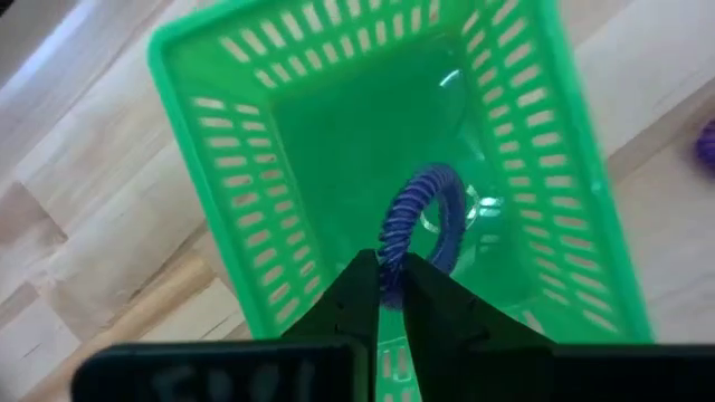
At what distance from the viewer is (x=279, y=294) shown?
128 millimetres

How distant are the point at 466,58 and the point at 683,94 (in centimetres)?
8.9

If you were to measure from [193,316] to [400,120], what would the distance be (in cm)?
13.9

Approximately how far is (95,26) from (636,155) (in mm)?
247

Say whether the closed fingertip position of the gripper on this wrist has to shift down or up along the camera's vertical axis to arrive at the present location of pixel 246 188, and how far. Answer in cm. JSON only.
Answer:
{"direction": "up", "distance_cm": 2.5}

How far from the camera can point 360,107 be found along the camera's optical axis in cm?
15.7

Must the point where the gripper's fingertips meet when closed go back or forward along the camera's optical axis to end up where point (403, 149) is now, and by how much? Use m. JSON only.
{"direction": "forward", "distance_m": 0.049}

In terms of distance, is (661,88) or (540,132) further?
(661,88)

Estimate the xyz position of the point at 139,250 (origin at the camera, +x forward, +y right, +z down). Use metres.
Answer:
(0.179, -0.110, 0.023)

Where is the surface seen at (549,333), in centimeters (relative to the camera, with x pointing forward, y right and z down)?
(14.6, 7.7, 5.3)

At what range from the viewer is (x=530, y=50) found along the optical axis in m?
0.11

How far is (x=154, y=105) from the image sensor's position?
0.551ft

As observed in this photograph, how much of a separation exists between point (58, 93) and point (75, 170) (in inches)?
1.46

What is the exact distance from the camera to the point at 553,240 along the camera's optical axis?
0.13 meters

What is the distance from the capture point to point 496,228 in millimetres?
158

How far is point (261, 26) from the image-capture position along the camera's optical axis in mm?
111

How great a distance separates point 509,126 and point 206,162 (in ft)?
0.35

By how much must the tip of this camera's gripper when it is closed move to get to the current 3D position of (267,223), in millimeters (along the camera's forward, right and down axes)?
(25, -45, -12)

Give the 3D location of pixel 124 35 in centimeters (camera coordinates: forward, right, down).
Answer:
(16.5, -10.9, -7.8)

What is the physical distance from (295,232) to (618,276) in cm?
11.4

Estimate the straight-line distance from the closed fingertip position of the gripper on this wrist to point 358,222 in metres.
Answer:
0.06

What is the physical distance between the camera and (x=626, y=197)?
153mm

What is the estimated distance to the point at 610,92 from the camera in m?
0.15

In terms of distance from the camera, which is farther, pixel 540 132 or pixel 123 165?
pixel 123 165
